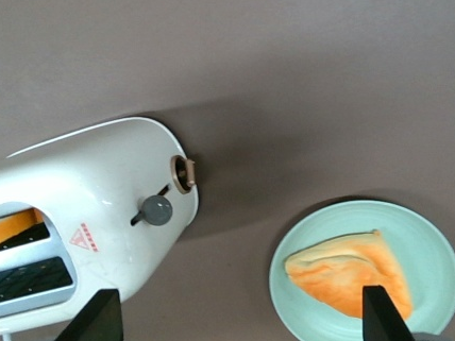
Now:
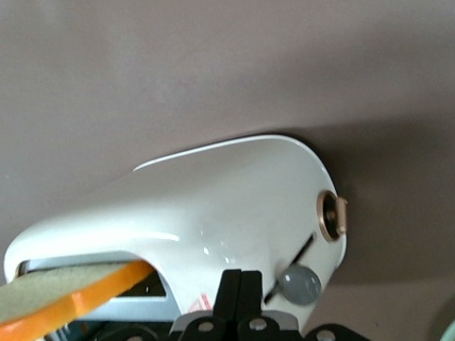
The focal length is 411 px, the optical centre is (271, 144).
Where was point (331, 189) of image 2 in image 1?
[181, 155]
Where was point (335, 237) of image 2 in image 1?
[187, 189]
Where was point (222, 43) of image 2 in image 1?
[84, 43]
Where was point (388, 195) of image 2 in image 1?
[227, 158]
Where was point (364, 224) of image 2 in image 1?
[211, 183]
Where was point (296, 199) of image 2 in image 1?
[152, 158]
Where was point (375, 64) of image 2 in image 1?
[208, 58]
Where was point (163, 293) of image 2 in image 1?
[47, 235]
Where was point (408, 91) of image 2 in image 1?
[233, 78]
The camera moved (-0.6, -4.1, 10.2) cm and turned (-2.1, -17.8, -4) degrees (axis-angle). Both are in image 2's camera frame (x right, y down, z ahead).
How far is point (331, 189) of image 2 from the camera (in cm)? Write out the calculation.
Match in image 1: (181, 155)
Lens distortion: small
Without the rotation = (181, 155) rotated by (2.1, 17.8, 4) degrees = (310, 138)
Disparity in y = 138 - 189 = -51 px
Pixels from centre = 138 - 144 = -6 px
Depth = (focal length * move down - pixels from centre * move ahead) / disparity = (411 * (-4.1) - (-6) * 10.2) / (-51) = (-1685.1 - (-61.2)) / (-51) = -1623.9 / (-51) = 31.8 cm
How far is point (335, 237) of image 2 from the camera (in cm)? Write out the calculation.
Match in image 1: (187, 189)
Lens distortion: small
Without the rotation = (187, 189) rotated by (2.1, 17.8, 4) degrees = (314, 172)
Disparity in y = 172 - 237 = -65 px
Pixels from centre = 172 - 144 = 28 px
Depth = (focal length * move down - pixels from centre * move ahead) / disparity = (411 * (-4.1) - 28 * 10.2) / (-65) = (-1685.1 - 285.6) / (-65) = -1970.7 / (-65) = 30.3 cm
